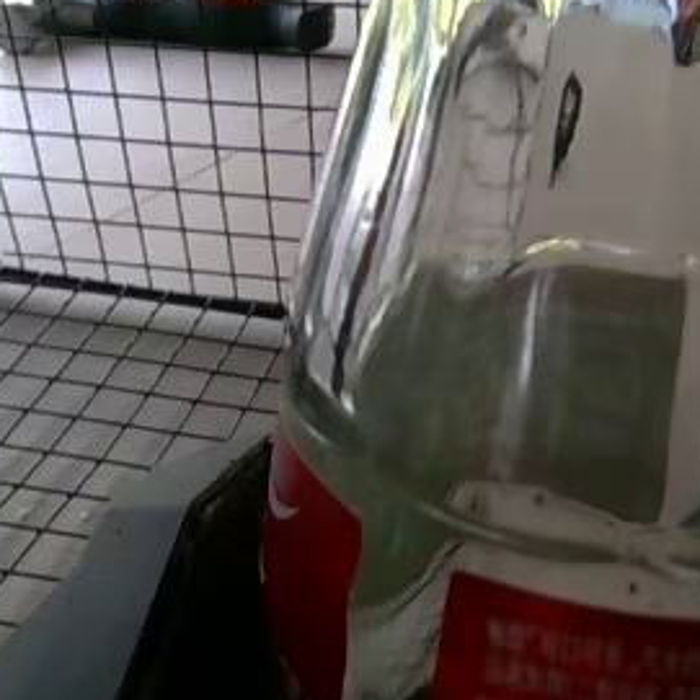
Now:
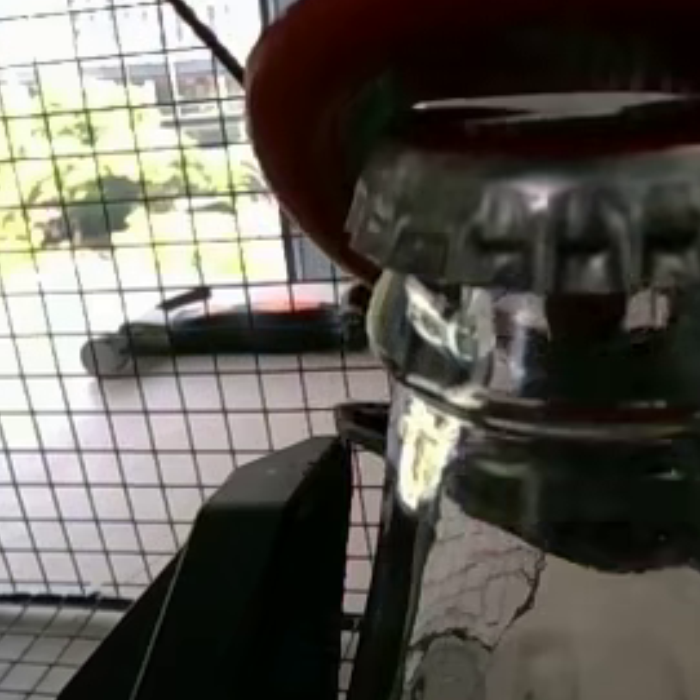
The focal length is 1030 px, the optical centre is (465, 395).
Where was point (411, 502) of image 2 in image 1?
moved
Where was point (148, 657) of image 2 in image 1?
on the gripper
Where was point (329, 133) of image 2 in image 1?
moved
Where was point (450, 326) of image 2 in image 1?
out of view
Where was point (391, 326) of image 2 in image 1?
moved
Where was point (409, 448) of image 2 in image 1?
moved
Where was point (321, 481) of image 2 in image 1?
on the gripper
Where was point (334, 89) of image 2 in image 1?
moved
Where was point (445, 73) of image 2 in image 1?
moved
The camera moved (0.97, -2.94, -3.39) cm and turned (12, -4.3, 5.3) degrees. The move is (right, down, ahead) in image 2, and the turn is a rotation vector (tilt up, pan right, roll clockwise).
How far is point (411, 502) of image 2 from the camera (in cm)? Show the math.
In image 1: it moved, so can't triangulate
Estimated depth ≈ 7.5 cm
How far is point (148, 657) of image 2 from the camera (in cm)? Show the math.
In image 1: it moves with the camera, so can't triangulate
Estimated depth ≈ 6.7 cm
